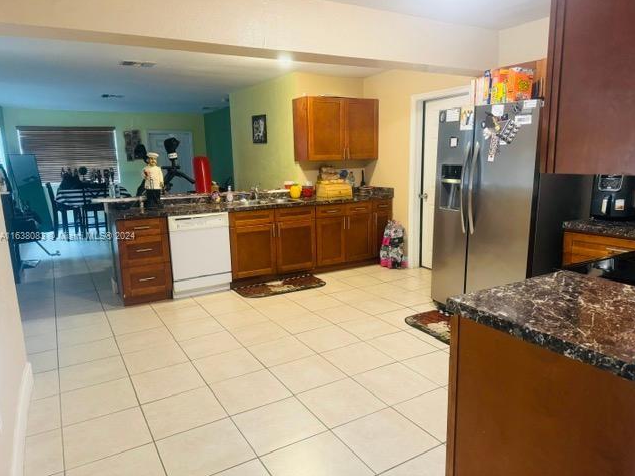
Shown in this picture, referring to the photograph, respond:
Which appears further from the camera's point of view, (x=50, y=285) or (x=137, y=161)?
(x=137, y=161)

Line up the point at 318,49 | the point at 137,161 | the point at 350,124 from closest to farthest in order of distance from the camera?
1. the point at 318,49
2. the point at 350,124
3. the point at 137,161

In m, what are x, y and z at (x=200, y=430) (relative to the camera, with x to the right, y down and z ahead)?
(-0.59, 0.97, 2.16)

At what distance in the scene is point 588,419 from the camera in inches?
39.3

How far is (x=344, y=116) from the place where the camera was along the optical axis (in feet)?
16.7

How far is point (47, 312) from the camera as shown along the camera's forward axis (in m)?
3.89

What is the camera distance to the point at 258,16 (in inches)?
108

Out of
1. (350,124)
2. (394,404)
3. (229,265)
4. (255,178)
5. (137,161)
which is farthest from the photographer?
(137,161)

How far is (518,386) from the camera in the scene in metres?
1.14

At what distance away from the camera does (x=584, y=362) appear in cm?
98

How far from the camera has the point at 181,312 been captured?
12.5 feet

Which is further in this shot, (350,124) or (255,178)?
(255,178)

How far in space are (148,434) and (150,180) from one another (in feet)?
8.54

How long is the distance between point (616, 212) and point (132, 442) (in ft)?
10.8

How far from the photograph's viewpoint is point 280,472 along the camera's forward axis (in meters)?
1.85

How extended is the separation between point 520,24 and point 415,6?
3.68ft

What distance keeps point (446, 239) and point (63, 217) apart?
684 centimetres

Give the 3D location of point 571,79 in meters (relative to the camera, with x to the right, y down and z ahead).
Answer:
(0.58, -0.36, 0.98)

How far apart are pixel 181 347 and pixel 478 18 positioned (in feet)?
11.2

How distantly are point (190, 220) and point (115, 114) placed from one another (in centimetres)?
628

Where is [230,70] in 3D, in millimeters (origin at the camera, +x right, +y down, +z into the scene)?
(-1023, -1969, 5018)

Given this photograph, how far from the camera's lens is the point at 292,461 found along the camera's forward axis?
6.30 feet

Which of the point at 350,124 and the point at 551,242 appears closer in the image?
the point at 551,242
